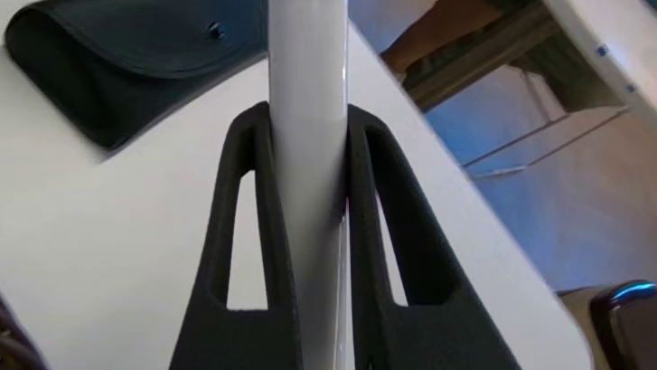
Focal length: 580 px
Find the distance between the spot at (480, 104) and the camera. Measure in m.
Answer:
2.371
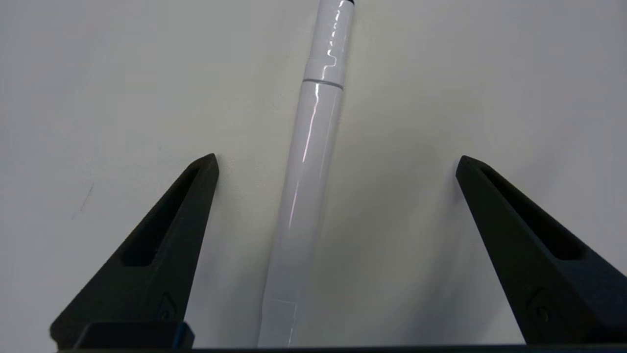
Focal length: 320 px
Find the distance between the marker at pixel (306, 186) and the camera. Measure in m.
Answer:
0.131
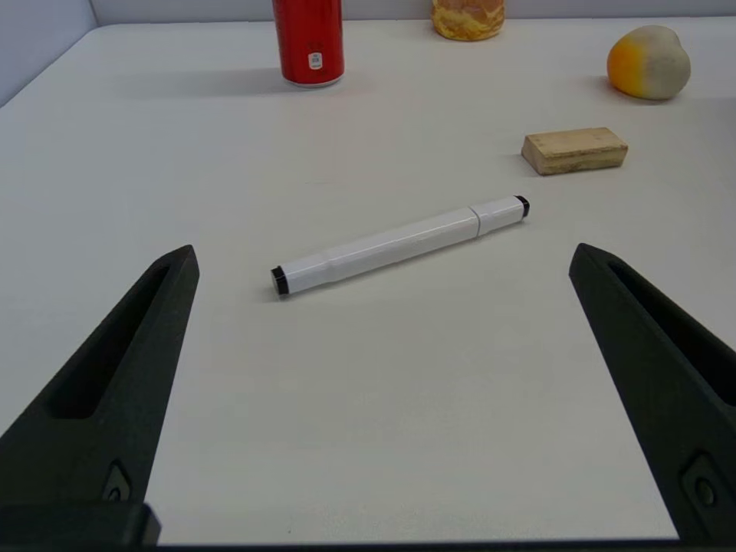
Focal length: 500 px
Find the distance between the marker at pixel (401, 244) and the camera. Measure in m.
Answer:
0.268
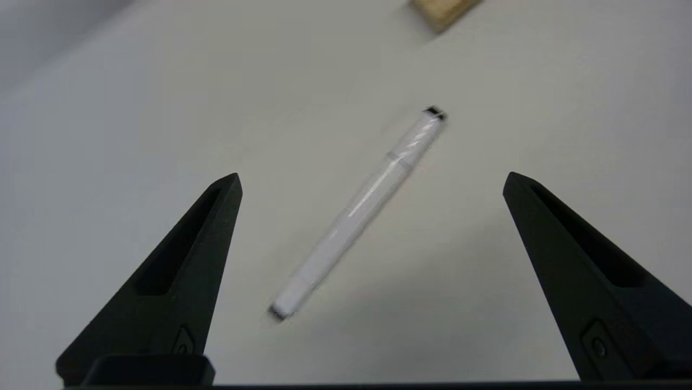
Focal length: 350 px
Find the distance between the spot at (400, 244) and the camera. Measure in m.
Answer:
0.211
